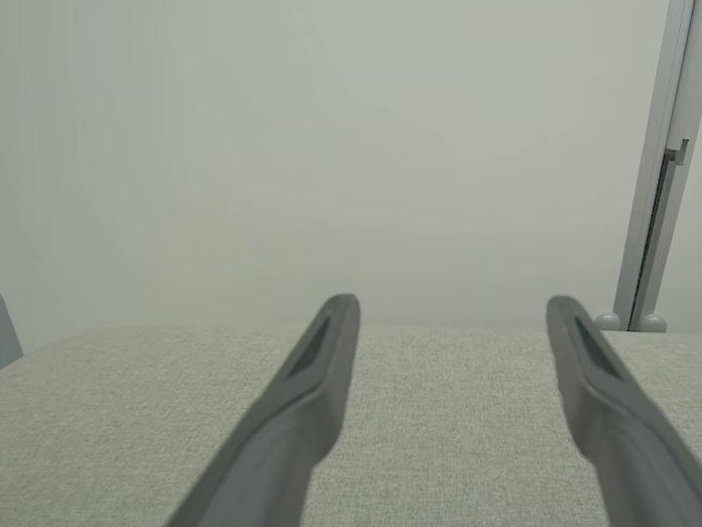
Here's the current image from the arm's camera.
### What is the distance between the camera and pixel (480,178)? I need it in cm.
around 67.6 cm

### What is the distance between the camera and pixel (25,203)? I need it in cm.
around 85.0 cm

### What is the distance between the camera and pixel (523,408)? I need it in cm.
around 32.2 cm

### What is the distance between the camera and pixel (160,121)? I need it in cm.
around 74.8 cm

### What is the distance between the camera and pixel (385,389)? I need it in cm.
around 36.3 cm

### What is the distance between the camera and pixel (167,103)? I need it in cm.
around 73.5 cm

